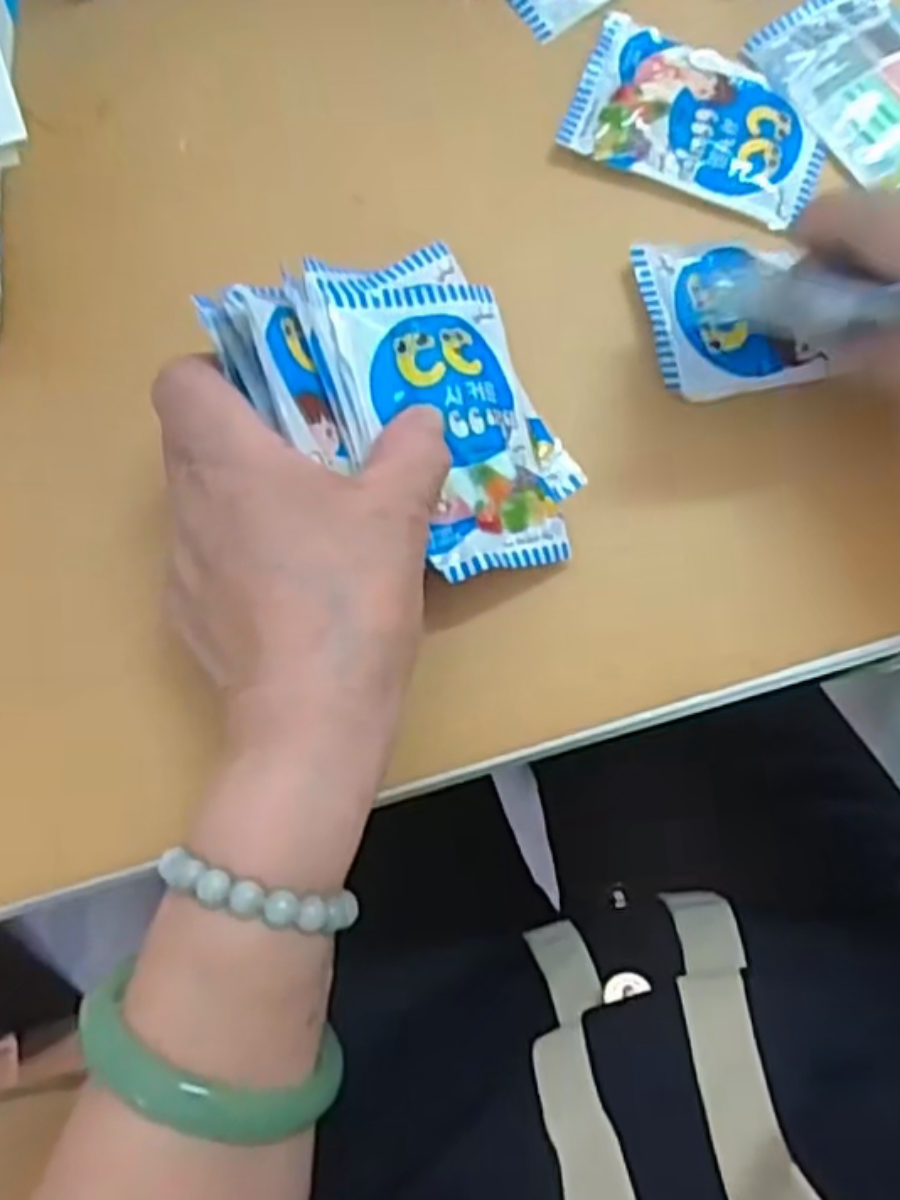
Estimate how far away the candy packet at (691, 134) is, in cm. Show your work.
Edge pixels: (581, 74), (822, 170)
True size ≈ 10.3 cm
Size in pixels = sqrt((822 - 581)^2 + (170 - 74)^2) = 259 px
Focal length ≈ 980 px
Distance = focal length * true size / size in pixels = 980 * 10.3 / 259 = 39.0 cm
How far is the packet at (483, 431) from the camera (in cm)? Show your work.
Edge pixels: (394, 286), (483, 573)
True size ≈ 10.3 cm
Size in pixels = sqrt((483 - 394)^2 + (573 - 286)^2) = 300 px
Distance = focal length * true size / size in pixels = 980 * 10.3 / 300 = 33.6 cm
